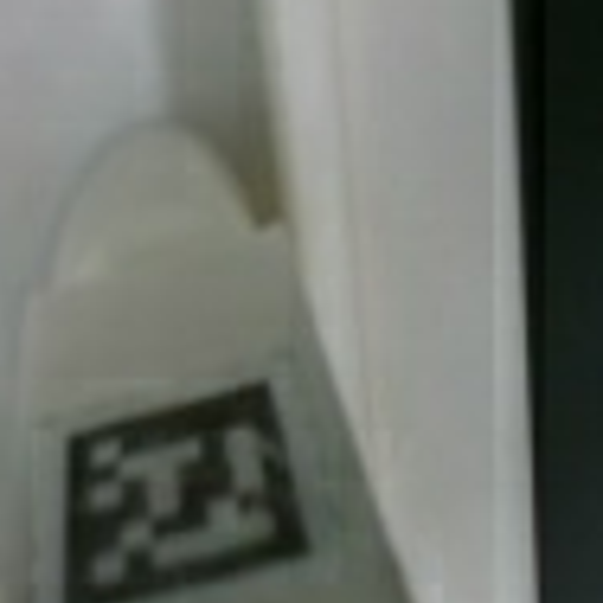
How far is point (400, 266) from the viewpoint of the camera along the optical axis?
13.2 cm

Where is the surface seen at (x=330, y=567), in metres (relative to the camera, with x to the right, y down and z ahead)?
(0.002, 0.012, 0.083)

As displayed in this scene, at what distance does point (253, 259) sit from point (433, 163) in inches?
1.05

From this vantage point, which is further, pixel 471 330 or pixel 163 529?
pixel 471 330

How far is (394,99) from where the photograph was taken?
12.8 centimetres

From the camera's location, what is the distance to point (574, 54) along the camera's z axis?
0.530 ft

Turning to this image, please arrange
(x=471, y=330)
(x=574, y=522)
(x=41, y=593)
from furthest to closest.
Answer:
(x=574, y=522), (x=471, y=330), (x=41, y=593)

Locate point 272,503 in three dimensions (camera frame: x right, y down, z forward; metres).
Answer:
(-0.002, 0.010, 0.089)

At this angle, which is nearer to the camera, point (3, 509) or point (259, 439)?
point (259, 439)

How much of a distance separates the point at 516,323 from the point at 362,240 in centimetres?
2.2

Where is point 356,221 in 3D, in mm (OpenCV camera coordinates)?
(7, -6, 130)

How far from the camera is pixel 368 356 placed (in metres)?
0.13

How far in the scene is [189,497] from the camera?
3.58 inches

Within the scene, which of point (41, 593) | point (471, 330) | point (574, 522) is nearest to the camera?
point (41, 593)

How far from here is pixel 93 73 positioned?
14.5 centimetres

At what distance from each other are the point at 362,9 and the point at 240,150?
0.03 meters

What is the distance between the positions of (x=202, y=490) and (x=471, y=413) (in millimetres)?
56

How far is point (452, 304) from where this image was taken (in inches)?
5.30

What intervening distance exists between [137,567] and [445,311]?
6.0 centimetres

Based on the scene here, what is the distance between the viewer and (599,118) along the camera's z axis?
0.539 ft

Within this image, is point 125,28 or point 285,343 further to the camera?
point 125,28

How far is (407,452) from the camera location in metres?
0.14

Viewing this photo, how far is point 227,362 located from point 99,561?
22mm
